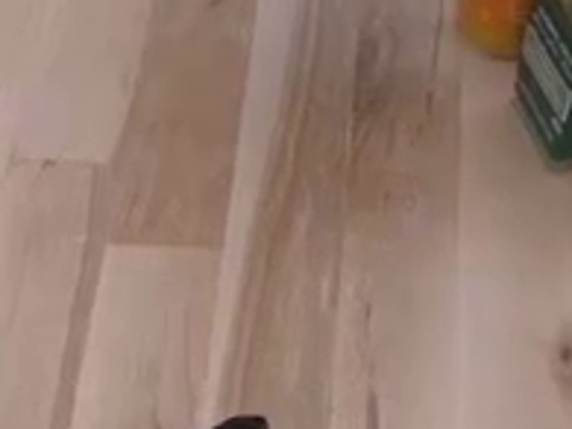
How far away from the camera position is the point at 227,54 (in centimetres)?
41.1

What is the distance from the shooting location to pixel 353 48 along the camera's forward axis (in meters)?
0.408

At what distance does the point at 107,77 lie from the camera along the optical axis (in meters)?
0.410

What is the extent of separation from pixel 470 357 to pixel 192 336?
10.0 cm

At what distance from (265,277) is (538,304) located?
101 mm

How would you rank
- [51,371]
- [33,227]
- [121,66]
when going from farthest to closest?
1. [121,66]
2. [33,227]
3. [51,371]

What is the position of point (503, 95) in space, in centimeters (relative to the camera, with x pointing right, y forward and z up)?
(9.0, 38.9, 4.9)

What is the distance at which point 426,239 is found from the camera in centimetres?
35.9

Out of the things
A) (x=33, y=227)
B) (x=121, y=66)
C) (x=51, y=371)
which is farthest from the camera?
(x=121, y=66)

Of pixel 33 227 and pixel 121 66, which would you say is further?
pixel 121 66

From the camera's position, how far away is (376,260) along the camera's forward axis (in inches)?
14.06

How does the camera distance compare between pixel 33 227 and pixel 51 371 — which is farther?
pixel 33 227

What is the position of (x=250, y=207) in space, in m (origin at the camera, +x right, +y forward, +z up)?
(-0.012, 0.373, 0.002)

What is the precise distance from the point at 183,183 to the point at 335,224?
2.42 inches

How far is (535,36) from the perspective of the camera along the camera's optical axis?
0.343 m

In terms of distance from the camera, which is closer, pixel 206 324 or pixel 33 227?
pixel 206 324

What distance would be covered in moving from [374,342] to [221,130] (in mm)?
110

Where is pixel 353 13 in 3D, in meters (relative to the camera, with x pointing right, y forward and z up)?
(0.031, 0.417, 0.085)

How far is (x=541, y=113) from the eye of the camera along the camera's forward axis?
1.174 feet

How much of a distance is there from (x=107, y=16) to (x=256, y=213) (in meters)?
0.117

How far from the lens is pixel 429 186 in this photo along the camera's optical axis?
0.371 m

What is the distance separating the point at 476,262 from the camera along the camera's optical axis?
1.156 feet
